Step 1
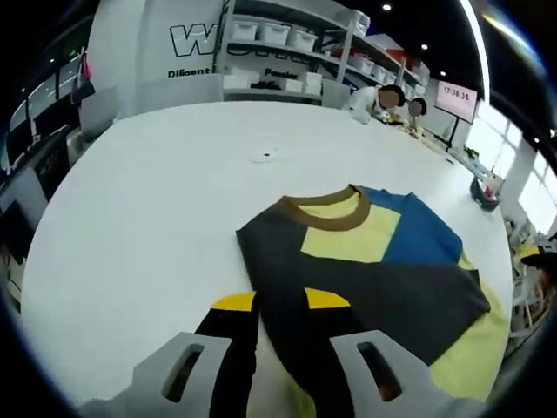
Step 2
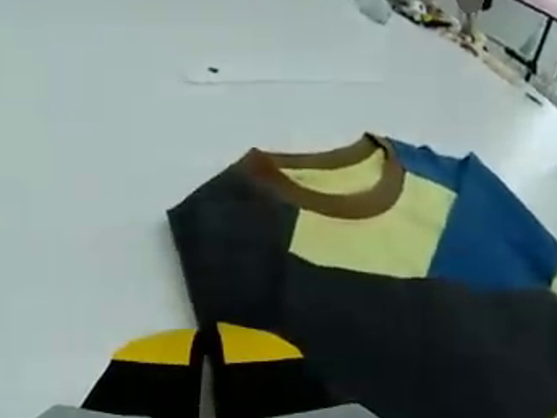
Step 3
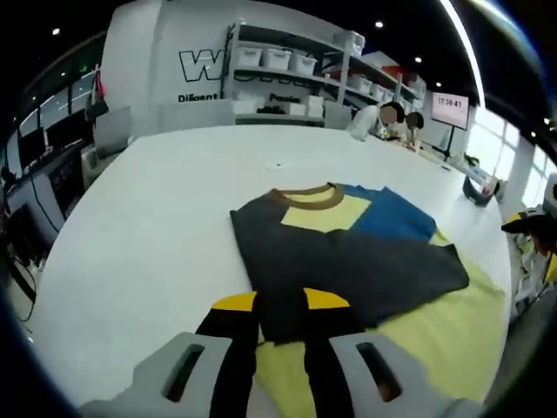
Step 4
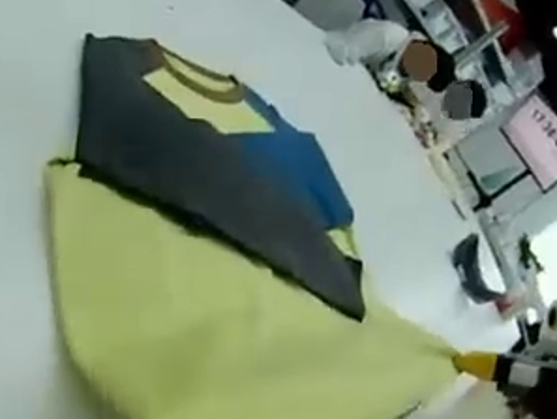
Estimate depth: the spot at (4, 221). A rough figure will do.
About 12 centimetres.

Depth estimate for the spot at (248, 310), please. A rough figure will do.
About 16 centimetres.

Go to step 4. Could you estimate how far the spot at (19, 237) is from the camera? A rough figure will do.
About 12 centimetres.

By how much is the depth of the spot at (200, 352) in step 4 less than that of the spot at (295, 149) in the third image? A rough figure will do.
42 centimetres.

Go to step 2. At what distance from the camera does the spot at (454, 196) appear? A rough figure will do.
About 27 centimetres.

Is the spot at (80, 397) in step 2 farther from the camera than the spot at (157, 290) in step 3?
Nope.

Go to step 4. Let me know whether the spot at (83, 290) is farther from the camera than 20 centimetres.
Nope.

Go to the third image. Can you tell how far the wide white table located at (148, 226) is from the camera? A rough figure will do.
About 20 centimetres.

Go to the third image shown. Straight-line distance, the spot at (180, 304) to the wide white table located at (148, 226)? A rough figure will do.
About 13 centimetres.

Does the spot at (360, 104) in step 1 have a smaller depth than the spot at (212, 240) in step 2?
Nope.

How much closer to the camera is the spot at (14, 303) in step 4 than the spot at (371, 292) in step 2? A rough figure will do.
6 centimetres.

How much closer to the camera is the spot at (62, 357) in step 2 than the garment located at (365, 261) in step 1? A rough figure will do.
7 centimetres.

